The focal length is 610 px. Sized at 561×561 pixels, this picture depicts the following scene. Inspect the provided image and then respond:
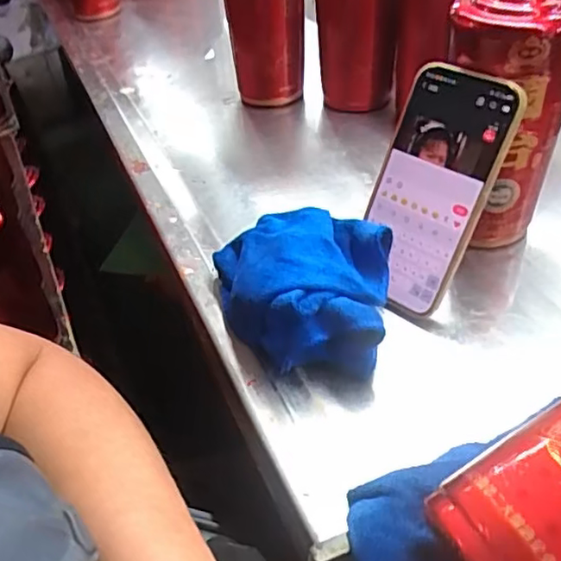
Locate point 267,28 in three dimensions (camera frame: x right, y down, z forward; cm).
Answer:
(-1.3, -25.7, 62.8)

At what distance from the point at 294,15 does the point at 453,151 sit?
0.289 meters

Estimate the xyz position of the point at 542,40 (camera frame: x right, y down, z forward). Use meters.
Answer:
(0.155, -0.142, 0.371)

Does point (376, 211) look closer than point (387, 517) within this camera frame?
No

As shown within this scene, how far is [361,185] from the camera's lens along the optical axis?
0.556m

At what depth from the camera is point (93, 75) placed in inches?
29.56

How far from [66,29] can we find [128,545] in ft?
2.757

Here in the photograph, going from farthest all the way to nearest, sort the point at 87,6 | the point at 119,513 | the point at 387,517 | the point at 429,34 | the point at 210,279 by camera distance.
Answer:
1. the point at 87,6
2. the point at 429,34
3. the point at 210,279
4. the point at 387,517
5. the point at 119,513

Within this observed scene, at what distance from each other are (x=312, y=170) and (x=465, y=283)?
0.201 m

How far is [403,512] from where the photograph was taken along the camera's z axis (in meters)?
0.275

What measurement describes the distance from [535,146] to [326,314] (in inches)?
7.26

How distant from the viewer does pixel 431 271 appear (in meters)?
0.416

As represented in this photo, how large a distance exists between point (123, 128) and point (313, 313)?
395 millimetres

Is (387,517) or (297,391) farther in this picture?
(297,391)

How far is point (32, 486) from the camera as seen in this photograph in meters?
0.222

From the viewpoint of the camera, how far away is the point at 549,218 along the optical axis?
1.952 ft

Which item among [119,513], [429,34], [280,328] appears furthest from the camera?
[429,34]

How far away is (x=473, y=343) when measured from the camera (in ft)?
1.390

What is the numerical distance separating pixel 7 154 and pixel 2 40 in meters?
0.767

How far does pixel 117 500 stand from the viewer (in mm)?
255

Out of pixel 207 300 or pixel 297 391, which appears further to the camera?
pixel 207 300

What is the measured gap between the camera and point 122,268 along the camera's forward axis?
35.10 inches

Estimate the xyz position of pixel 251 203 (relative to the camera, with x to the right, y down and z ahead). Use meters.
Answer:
(-0.026, -0.069, 0.544)
